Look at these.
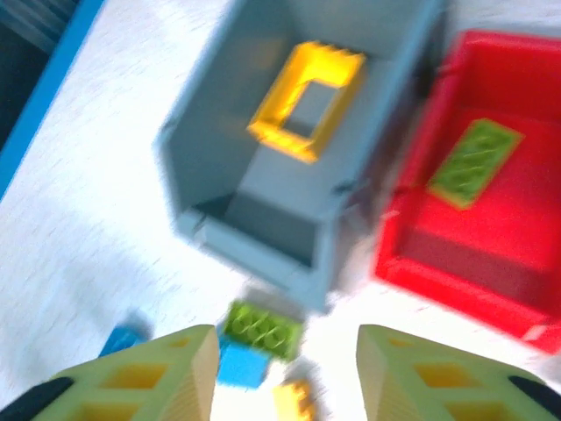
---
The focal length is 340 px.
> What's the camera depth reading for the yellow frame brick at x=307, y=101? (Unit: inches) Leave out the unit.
13.7
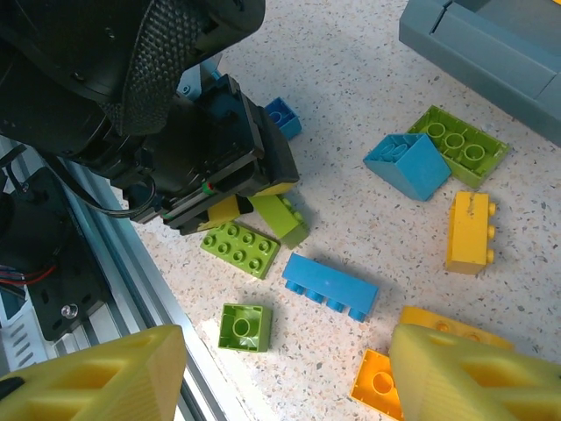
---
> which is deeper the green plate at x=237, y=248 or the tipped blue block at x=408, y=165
green plate
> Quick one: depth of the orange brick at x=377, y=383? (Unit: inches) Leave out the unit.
8.3
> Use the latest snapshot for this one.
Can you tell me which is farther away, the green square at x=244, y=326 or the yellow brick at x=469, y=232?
green square
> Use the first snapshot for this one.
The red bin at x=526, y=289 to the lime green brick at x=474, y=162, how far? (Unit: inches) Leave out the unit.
3.9
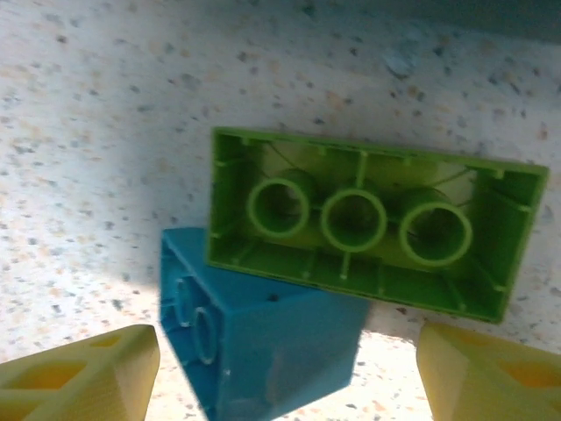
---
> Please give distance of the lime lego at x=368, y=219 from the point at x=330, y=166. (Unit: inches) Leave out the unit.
0.6
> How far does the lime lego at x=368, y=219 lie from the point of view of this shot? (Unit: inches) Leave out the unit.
3.3
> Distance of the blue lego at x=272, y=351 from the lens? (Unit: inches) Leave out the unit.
2.9
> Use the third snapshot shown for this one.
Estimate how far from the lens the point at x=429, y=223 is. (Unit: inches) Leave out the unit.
3.2
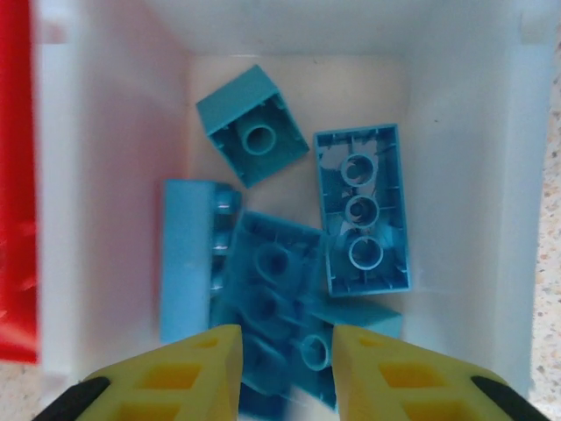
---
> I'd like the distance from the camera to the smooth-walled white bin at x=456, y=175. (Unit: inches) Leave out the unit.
3.9
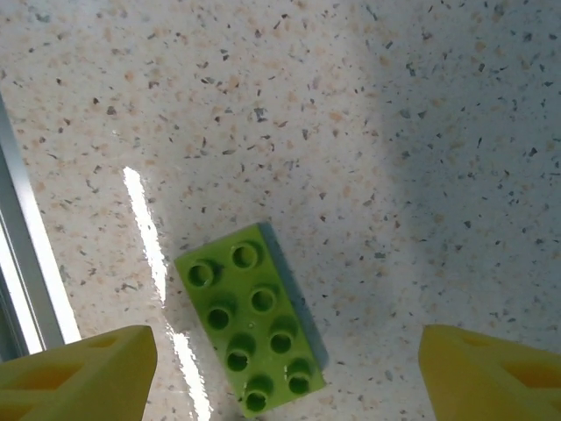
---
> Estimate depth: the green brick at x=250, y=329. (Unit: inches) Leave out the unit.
4.7
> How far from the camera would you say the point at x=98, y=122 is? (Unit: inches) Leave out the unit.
4.8
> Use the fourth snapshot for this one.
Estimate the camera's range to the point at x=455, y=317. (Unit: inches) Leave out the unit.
3.8
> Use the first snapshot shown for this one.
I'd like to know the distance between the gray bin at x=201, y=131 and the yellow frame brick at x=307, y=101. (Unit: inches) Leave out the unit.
5.0
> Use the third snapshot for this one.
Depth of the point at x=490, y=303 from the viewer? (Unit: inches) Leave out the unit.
2.7
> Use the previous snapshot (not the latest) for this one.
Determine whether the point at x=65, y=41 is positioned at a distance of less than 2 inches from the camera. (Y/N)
N
